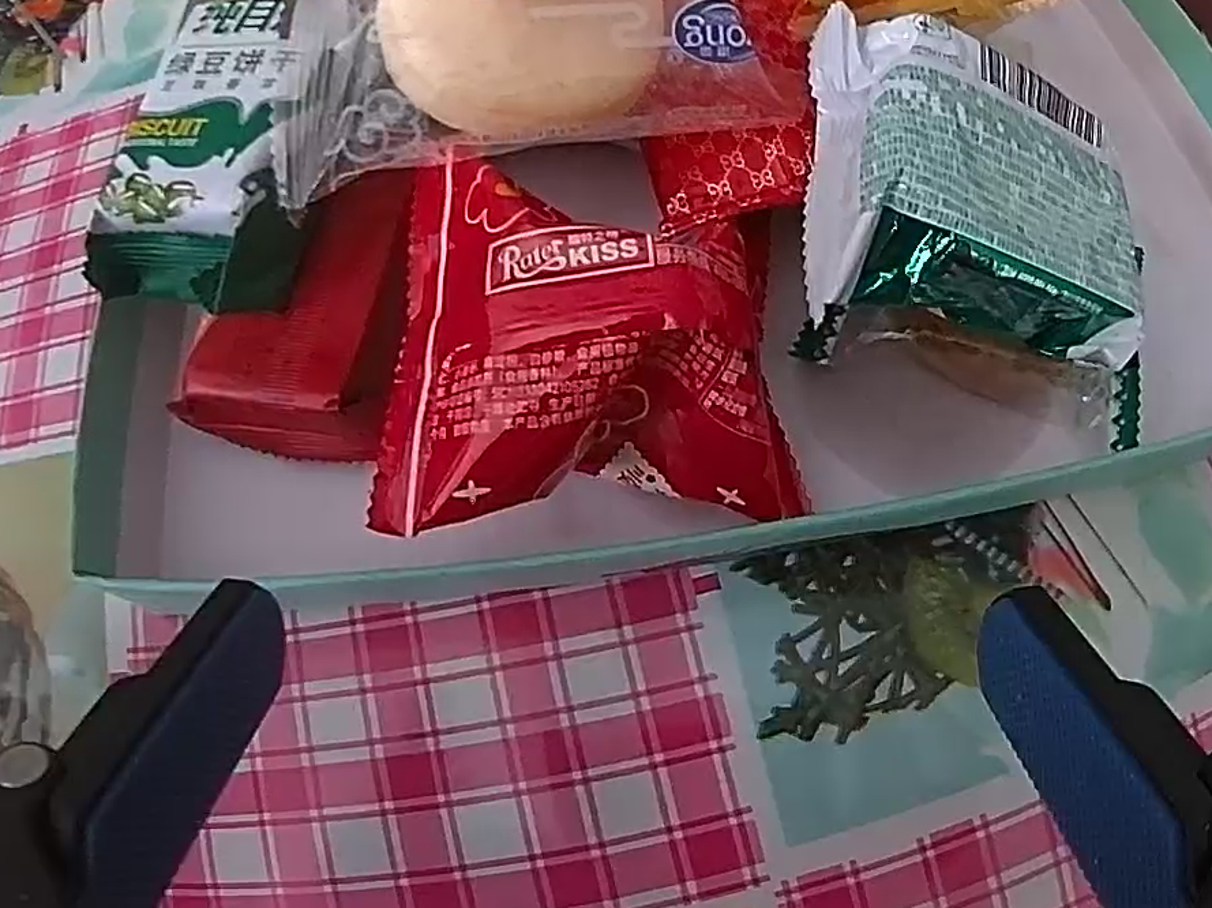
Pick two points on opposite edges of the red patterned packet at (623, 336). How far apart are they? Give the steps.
True span: about 6.3 cm
Edge pixels: (403, 348), (758, 329)
Apparent span = sqrt((758 - 403)^2 + (348 - 329)^2) = 356 px
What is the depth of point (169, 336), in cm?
18.3
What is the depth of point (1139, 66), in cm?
22.8
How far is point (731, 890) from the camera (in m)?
0.134
